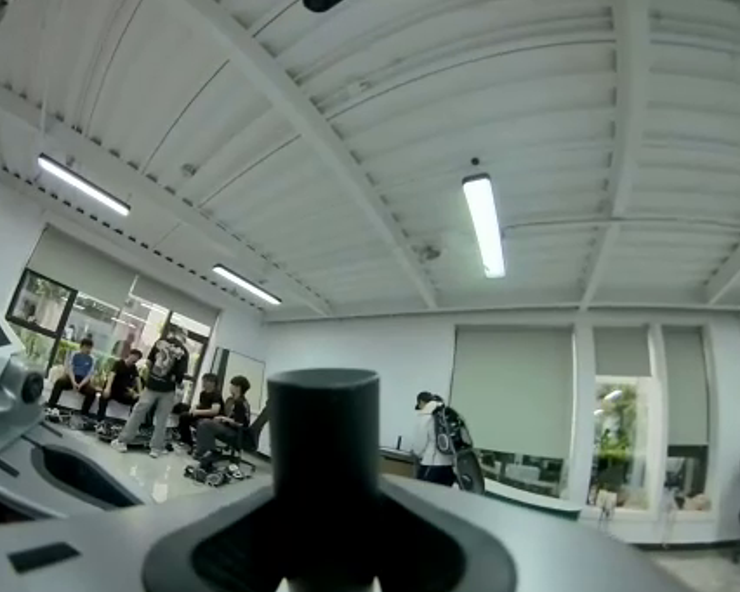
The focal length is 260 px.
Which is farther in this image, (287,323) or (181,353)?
(287,323)

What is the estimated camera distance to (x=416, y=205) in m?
2.315

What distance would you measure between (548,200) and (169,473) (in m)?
4.303

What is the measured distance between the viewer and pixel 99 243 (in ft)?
9.626

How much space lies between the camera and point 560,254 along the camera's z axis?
2.462m

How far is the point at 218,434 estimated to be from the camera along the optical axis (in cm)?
260.1

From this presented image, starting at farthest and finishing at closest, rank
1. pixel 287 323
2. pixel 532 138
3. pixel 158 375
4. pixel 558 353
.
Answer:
1. pixel 287 323
2. pixel 558 353
3. pixel 158 375
4. pixel 532 138

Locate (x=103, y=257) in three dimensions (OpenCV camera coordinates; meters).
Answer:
(-4.193, -0.824, 3.027)

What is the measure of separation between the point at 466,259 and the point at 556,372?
1.780 m

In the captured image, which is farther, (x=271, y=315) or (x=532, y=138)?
(x=271, y=315)

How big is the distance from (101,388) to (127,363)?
599mm

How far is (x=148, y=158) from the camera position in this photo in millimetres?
1911

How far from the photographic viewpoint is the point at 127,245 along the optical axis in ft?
10.370

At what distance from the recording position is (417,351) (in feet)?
11.983

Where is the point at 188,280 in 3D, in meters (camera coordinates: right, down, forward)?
(-3.166, -0.379, 4.028)

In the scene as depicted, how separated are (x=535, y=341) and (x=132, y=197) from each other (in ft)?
17.207

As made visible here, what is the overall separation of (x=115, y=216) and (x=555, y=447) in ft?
20.866

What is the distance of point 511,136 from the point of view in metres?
1.589

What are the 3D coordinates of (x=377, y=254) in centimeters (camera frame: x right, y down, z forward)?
(9.2, -47.8, 304.4)

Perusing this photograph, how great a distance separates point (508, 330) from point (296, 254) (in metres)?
2.920

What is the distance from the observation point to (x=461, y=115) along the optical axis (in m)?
1.542

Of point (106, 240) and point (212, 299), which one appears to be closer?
point (106, 240)

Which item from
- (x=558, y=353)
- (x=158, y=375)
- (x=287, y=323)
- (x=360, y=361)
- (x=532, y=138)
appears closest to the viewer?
(x=532, y=138)
